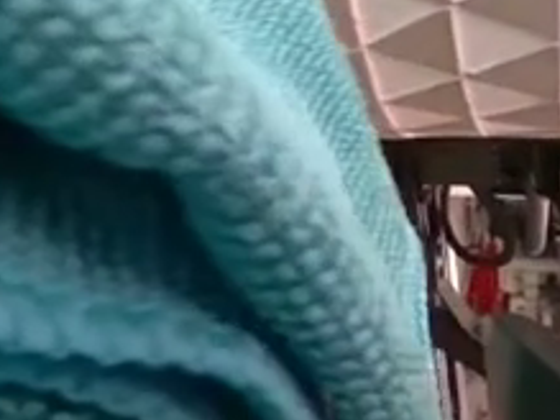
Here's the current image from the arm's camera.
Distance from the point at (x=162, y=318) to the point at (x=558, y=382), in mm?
About 40 millimetres.

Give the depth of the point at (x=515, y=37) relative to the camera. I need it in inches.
About 5.7 inches.

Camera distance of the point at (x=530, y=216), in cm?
About 46.2 centimetres.

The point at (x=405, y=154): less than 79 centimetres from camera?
Yes.

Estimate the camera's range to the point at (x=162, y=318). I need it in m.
About 0.068 metres.

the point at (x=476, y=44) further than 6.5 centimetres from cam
Yes.

